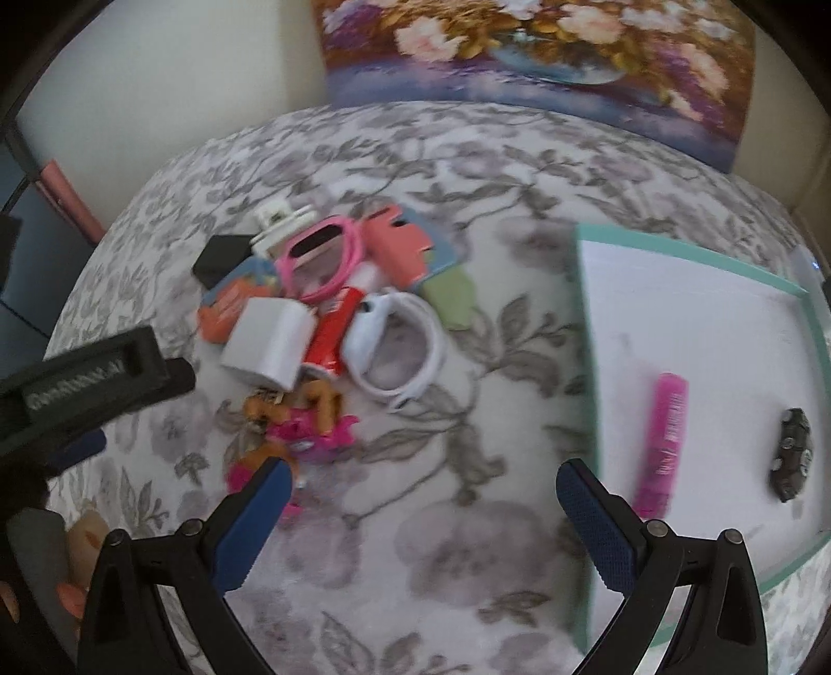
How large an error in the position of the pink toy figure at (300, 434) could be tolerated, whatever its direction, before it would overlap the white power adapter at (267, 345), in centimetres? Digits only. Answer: 0.9
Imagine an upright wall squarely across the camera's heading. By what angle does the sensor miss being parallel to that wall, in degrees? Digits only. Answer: 61
